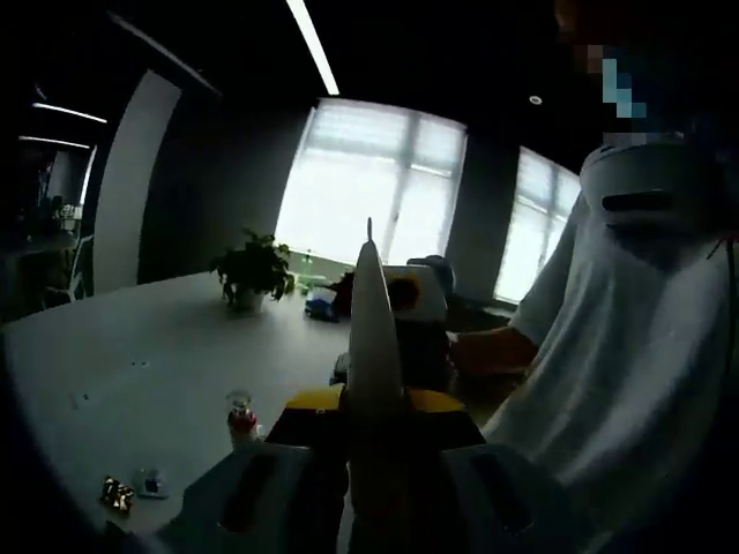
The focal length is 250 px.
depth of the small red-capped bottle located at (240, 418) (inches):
10.5
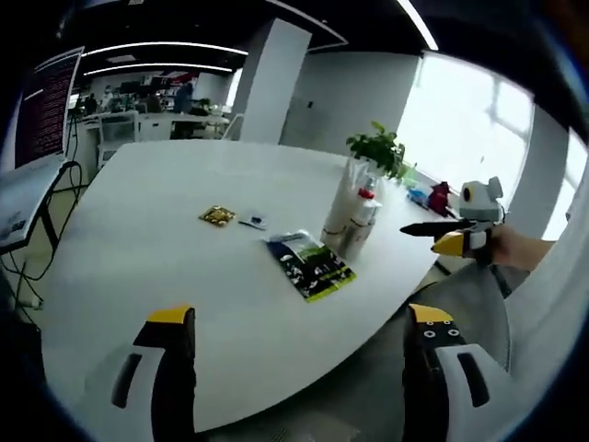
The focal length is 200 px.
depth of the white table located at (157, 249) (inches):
10.4
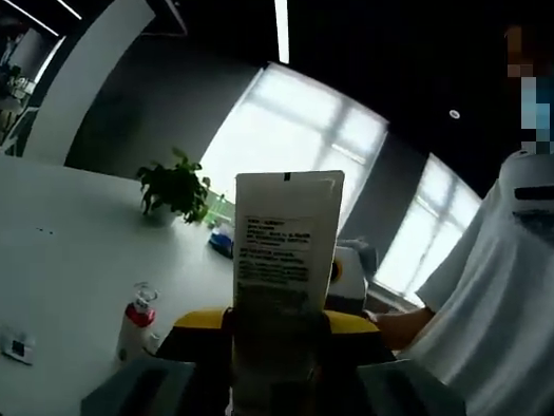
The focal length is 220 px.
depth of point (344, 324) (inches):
3.4
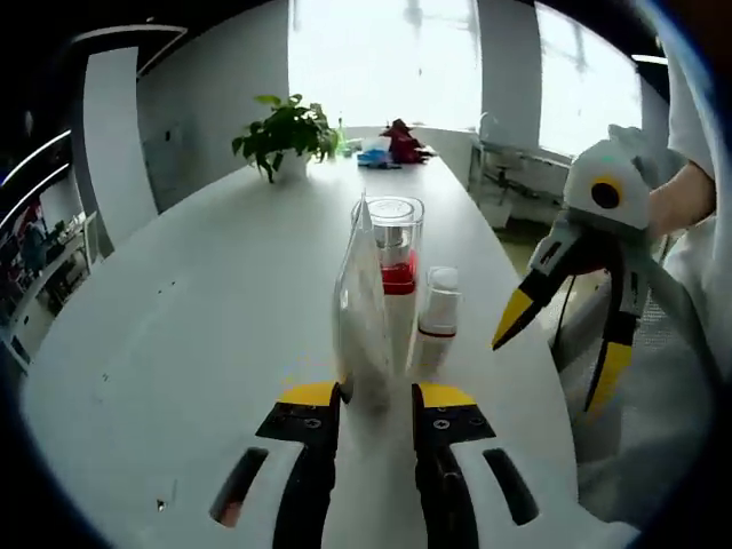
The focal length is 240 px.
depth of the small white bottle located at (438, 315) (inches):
6.0
